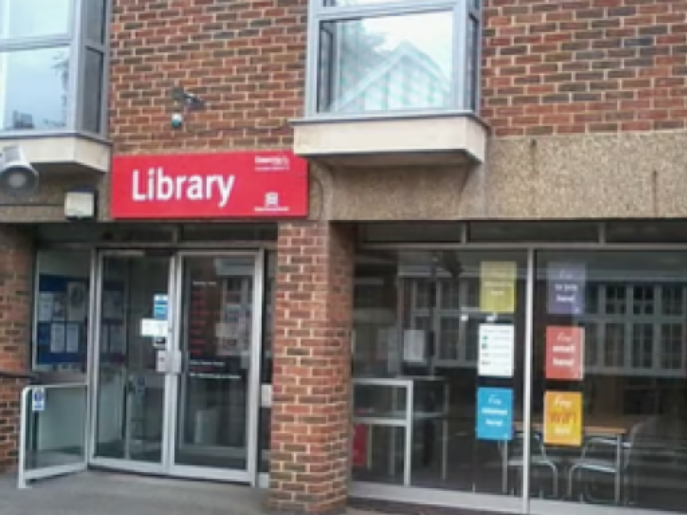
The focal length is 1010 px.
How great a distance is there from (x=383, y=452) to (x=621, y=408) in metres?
2.15

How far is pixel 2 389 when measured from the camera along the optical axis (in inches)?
385

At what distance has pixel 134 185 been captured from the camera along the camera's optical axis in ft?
29.5

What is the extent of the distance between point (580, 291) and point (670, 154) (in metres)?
1.51

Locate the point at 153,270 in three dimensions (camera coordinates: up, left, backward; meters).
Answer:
(-0.13, 1.90, -10.17)

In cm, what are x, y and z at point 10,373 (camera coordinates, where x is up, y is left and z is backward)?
(-111, 318, -971)

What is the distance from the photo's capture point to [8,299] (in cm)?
991

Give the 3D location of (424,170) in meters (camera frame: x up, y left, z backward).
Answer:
(0.68, -0.64, -7.99)

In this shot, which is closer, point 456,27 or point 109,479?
point 456,27

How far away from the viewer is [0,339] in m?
9.82

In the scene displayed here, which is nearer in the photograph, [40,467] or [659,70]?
[659,70]

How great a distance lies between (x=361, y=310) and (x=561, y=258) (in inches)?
74.1

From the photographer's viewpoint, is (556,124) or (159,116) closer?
(556,124)

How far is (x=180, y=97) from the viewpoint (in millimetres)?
8799

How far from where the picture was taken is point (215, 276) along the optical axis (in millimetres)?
9814

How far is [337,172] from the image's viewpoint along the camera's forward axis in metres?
8.26

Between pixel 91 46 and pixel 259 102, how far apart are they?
1.76 metres

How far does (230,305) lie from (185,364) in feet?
2.45

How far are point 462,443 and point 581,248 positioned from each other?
1.96 m

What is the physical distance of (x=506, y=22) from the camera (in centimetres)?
788

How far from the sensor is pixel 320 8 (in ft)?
26.7
